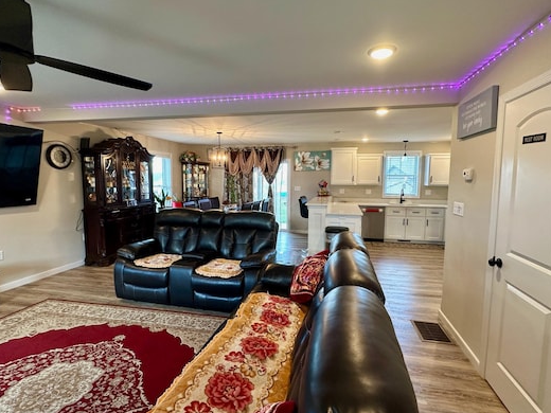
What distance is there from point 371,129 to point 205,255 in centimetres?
376

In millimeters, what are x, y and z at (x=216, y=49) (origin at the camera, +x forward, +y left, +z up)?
(1989, 424, 1152)

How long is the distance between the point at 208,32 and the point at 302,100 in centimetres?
145

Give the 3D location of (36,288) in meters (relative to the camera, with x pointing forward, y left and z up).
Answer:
(3.79, 3.18, -1.10)

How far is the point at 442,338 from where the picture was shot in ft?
8.43

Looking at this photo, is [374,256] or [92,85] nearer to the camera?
[92,85]

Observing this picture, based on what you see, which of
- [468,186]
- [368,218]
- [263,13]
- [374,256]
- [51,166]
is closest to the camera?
[263,13]

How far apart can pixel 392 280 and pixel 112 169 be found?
4.91m

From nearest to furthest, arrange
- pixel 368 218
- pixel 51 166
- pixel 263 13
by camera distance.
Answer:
pixel 263 13
pixel 51 166
pixel 368 218

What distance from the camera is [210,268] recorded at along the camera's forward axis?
3.20 metres

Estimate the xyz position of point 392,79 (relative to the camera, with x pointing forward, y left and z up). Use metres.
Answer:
(2.53, -1.12, 1.20)

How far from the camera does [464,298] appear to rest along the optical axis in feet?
7.83

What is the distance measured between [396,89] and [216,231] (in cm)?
277

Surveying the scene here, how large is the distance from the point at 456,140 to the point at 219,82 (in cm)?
241

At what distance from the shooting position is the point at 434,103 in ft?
8.86

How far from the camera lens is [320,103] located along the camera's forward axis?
298 centimetres

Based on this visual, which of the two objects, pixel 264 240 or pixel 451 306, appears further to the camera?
pixel 264 240

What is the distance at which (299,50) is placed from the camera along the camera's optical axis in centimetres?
197

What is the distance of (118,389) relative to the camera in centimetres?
197

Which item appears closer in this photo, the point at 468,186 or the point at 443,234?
the point at 468,186

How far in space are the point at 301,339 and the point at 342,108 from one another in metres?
2.35

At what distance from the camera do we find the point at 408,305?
127 inches

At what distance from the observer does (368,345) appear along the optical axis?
2.69 ft
